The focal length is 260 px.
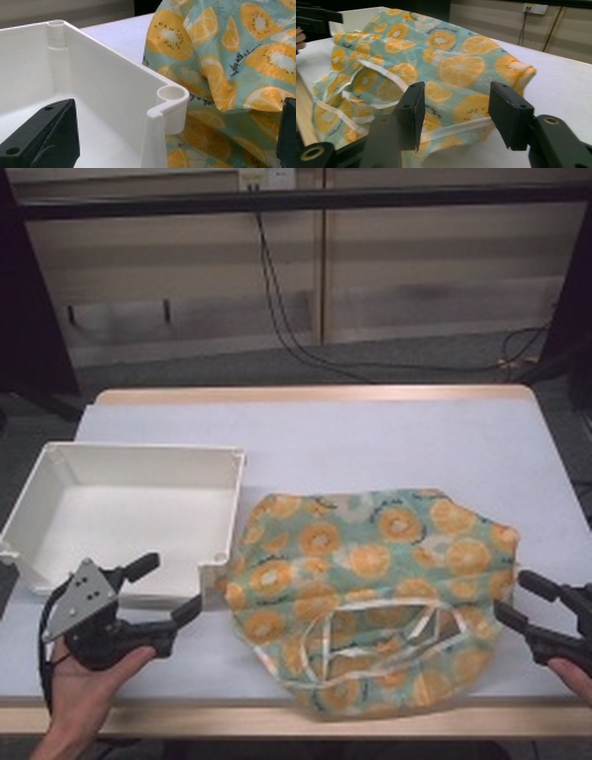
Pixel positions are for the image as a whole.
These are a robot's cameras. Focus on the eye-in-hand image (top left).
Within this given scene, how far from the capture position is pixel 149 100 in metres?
0.186

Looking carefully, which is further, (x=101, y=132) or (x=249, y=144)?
(x=101, y=132)

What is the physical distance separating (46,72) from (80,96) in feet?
0.151

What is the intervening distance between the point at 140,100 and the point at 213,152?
0.251ft

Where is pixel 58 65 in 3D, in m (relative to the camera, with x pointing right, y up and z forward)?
(-0.096, 0.020, 0.285)

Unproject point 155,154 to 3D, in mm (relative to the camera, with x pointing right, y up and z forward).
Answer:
(4, -39, 146)

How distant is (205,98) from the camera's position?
0.194m

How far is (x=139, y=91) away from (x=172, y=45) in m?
0.045

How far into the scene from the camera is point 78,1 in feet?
5.517

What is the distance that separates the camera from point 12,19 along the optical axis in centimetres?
142.2

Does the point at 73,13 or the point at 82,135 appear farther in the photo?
the point at 73,13

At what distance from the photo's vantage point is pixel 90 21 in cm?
179.6

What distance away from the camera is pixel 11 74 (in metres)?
0.267

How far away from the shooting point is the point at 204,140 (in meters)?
0.214

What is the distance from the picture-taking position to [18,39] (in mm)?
260

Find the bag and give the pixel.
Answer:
[260, 54]

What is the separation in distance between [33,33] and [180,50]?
0.513ft

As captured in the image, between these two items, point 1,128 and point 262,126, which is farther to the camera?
point 1,128
